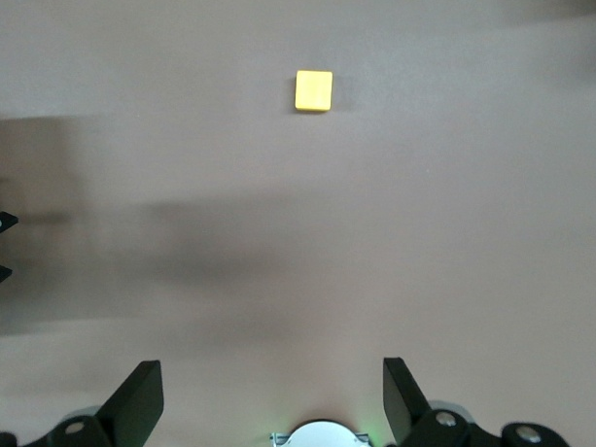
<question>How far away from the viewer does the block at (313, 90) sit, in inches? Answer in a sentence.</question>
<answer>The camera sees the block at (313, 90) at a depth of 21.2 inches.</answer>
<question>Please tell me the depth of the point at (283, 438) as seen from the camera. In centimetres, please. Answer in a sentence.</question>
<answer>Seen from the camera, the point at (283, 438) lies at a depth of 71.8 centimetres.</answer>
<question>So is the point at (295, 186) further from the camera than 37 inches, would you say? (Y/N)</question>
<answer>N.</answer>
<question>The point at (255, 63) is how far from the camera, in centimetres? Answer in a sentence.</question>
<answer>Seen from the camera, the point at (255, 63) lies at a depth of 56.0 centimetres.</answer>
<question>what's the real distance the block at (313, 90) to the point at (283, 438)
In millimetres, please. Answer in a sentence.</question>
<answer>In the real scene, the block at (313, 90) and the point at (283, 438) are separated by 634 millimetres, point to point.</answer>
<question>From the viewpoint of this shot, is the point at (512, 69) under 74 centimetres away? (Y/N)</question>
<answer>Y.</answer>
